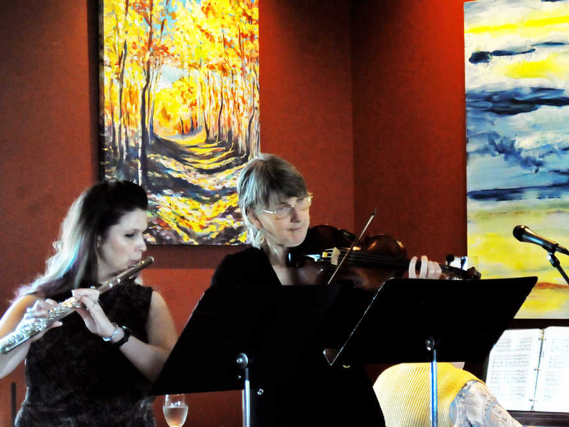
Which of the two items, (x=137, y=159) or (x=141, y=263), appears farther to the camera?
(x=137, y=159)

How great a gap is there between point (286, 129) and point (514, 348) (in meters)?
2.27

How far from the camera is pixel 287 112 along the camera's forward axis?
824 centimetres

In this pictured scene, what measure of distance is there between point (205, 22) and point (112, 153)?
1.05 m

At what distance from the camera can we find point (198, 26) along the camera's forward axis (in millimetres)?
7371

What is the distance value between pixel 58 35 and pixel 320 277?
2.21m

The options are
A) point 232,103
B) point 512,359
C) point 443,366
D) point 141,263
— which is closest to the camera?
point 141,263

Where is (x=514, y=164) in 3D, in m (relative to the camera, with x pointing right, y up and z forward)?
(1.17, 0.25, 7.69)

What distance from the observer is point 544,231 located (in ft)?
24.5

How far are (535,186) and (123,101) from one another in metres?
2.18

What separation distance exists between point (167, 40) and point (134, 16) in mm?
258

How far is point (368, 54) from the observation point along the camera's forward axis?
8672 millimetres

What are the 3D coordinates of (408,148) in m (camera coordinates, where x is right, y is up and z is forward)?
(0.68, 0.35, 8.30)

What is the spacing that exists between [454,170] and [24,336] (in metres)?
4.72

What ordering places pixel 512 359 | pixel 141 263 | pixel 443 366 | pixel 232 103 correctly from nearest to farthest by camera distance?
pixel 141 263 → pixel 443 366 → pixel 512 359 → pixel 232 103

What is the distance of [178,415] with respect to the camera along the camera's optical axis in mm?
5824

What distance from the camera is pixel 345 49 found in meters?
8.79

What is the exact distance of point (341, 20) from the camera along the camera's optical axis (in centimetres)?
878

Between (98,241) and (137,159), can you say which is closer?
(98,241)

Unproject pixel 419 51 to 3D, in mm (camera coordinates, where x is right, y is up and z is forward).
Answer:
(741, 887, 8297)

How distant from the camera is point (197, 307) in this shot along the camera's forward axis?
338cm

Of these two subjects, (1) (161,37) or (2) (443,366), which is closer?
(2) (443,366)

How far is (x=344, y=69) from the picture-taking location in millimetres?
8750
